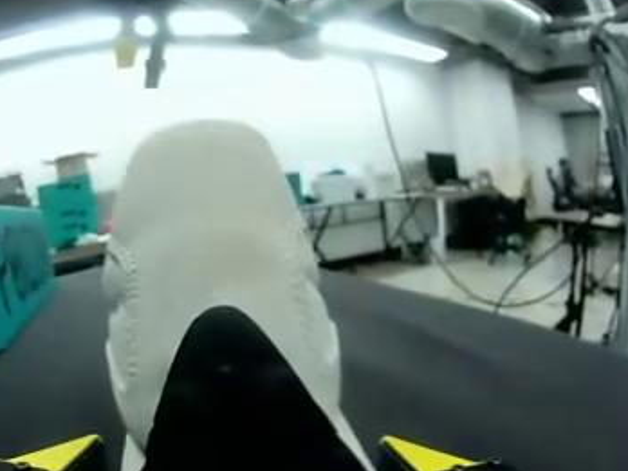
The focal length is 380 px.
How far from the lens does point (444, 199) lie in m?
4.099

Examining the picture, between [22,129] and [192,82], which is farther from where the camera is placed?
[192,82]

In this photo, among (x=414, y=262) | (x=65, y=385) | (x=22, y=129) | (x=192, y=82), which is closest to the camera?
(x=65, y=385)

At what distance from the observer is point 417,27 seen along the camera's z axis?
3815mm

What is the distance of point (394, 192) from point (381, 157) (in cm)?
46.8

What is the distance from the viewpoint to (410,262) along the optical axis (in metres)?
3.984

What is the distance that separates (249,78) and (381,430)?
3.557 meters

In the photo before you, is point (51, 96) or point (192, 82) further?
point (192, 82)

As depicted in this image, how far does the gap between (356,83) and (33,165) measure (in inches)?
126.38

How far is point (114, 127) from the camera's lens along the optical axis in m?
2.765

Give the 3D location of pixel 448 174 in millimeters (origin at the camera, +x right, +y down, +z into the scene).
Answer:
(1656, -784, 4451)

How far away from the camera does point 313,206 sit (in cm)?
315.2

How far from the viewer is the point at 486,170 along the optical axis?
4645 millimetres

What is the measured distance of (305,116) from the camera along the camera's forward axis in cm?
357.2

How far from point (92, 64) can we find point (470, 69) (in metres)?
4.483

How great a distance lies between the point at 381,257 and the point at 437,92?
233.6 centimetres

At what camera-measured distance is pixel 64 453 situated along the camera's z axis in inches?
2.79

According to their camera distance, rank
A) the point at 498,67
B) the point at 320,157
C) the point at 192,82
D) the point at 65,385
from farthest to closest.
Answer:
the point at 498,67 > the point at 320,157 > the point at 192,82 > the point at 65,385

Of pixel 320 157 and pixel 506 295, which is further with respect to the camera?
pixel 320 157

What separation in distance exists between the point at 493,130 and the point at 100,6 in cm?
459.3

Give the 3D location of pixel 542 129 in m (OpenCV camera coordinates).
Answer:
(3.426, -1.689, 4.793)

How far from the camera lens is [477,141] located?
15.411ft

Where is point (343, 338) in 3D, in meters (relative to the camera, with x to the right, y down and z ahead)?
(0.022, 0.070, 0.258)
